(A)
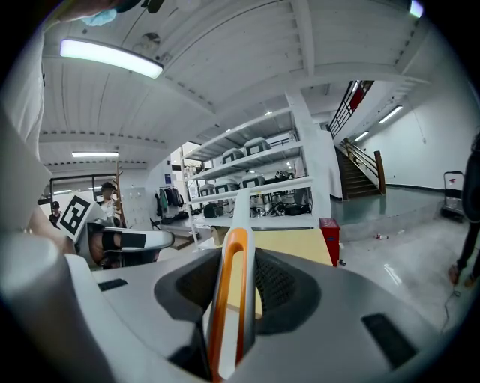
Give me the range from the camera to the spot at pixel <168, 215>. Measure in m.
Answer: The spot at pixel <168, 215> sits about 4.12 m away.
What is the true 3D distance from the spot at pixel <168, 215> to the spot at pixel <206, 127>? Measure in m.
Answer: It's about 3.67 m.
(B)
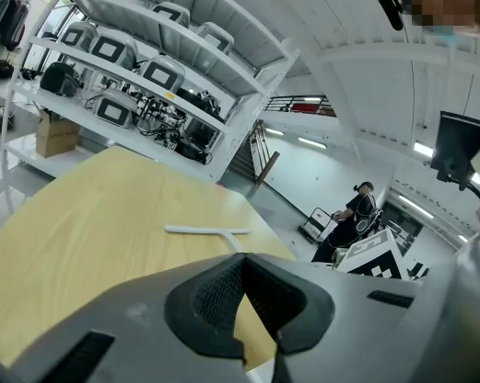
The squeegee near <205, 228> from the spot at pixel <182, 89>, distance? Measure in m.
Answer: Close to 1.22 m.
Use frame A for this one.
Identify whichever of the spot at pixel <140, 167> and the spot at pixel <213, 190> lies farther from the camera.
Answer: The spot at pixel <140, 167> is farther.
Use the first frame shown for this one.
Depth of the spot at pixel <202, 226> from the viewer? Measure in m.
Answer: Looks like 2.94 m.
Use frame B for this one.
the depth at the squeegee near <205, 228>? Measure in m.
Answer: I'd estimate 0.30 m.
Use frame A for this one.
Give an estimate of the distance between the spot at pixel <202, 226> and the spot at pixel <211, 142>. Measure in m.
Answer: About 2.22 m.
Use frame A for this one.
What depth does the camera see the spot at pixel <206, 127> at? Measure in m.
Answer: Estimated at 2.31 m.
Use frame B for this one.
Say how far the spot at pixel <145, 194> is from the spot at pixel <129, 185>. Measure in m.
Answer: Close to 0.05 m.
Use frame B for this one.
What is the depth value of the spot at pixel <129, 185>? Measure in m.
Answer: Approximately 0.28 m.
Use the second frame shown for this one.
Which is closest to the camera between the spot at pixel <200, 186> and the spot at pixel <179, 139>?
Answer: Going with the spot at pixel <200, 186>.
